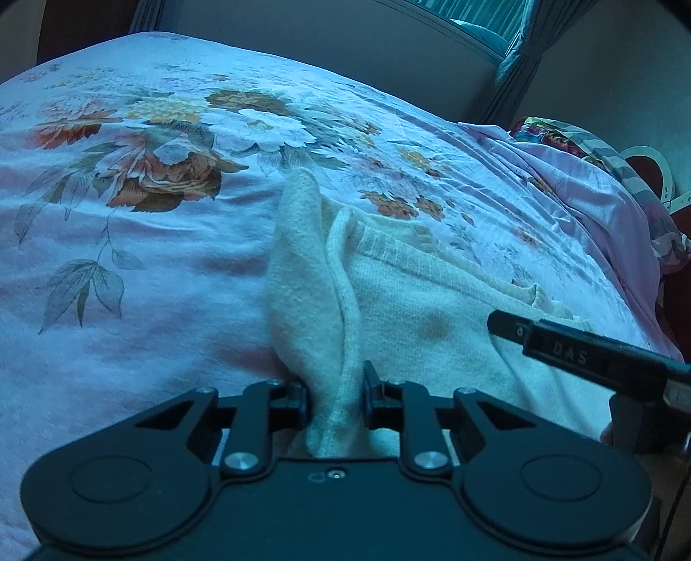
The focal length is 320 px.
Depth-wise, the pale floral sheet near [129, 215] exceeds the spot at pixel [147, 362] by 50 mm.
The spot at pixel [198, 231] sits 195 mm from the camera.
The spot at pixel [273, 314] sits 146 mm from the camera.
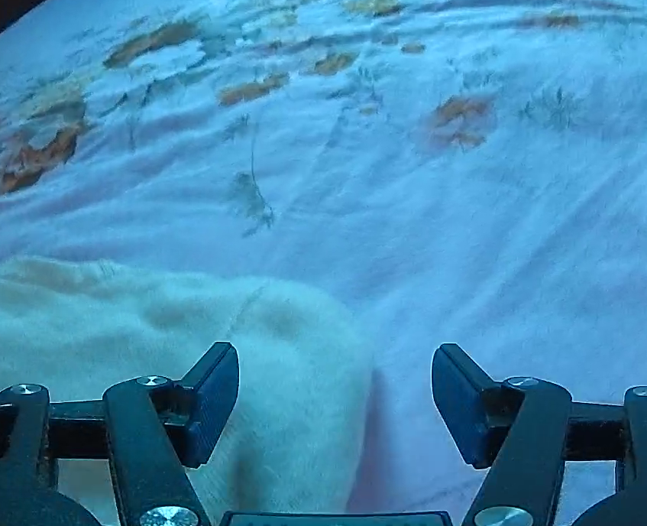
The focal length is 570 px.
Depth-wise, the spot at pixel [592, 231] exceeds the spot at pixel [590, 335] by 42 mm.
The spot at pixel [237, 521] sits 61 mm from the camera.
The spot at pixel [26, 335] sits 241 mm from the camera.
